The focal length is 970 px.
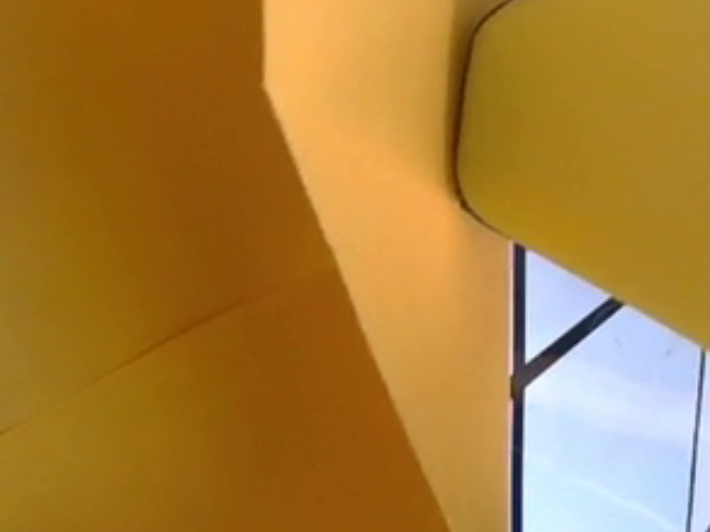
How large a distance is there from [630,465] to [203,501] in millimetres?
139

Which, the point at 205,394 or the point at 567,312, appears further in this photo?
the point at 567,312

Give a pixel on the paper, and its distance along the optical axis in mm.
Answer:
[117,91], 77 mm

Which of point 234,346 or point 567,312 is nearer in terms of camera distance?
point 234,346

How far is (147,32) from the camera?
78 millimetres

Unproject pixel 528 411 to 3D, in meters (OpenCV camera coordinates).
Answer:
(0.028, 0.024, 0.152)

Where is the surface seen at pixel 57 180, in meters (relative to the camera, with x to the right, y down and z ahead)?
(-0.022, -0.006, 0.075)

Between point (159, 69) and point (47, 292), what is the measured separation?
0.019m

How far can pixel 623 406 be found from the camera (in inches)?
7.42

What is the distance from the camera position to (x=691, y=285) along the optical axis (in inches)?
2.43

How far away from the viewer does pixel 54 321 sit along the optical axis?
0.076 metres

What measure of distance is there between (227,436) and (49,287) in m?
0.019

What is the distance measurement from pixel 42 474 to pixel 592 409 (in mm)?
120

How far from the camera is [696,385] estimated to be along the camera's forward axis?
231mm

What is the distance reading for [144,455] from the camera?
0.080 meters

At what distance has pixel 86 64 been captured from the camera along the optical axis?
0.075 metres

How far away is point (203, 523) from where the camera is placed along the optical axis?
0.082 m
